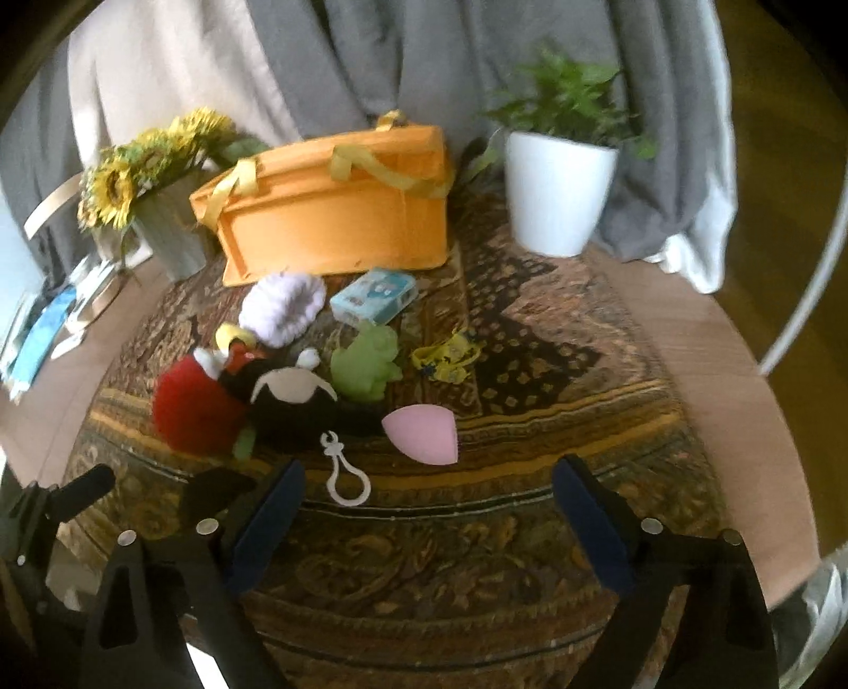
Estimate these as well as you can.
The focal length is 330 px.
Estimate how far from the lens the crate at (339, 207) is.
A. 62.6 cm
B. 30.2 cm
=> B
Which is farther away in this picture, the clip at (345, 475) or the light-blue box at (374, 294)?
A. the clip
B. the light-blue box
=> B
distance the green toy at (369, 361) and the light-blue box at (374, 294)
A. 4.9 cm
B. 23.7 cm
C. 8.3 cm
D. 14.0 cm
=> C
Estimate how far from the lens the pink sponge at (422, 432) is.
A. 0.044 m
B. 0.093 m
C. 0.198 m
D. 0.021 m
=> C
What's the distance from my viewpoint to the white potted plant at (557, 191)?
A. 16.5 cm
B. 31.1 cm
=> B
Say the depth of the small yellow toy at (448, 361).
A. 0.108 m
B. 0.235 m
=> B
